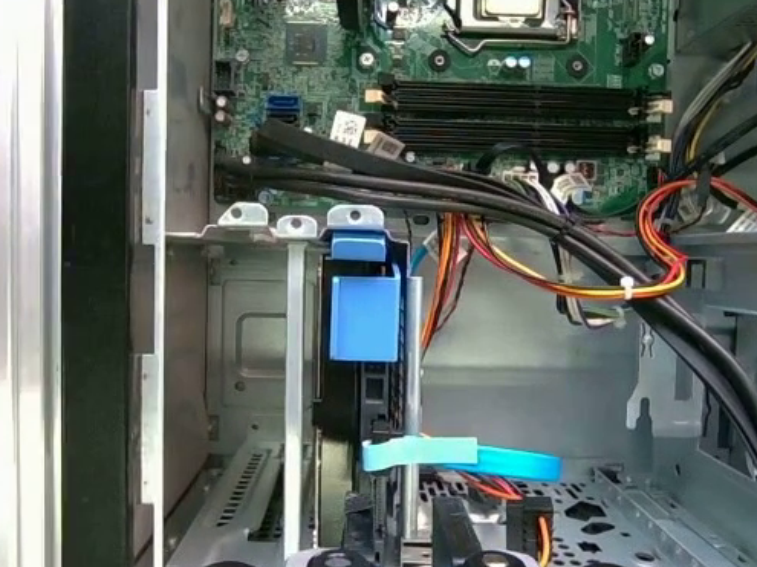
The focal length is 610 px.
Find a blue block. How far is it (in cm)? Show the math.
Position in the image: (364, 318)
Edge pixels: (364, 277), (364, 361)
Size in the image = 361 − 277 = 84 px
Actual size ≈ 2.6 cm
Depth = focal length × actual size / size in the image = 610 × 2.6 / 84 = 18.9 cm
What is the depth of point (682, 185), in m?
0.29
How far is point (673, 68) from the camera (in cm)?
33.8
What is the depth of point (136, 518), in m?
0.17
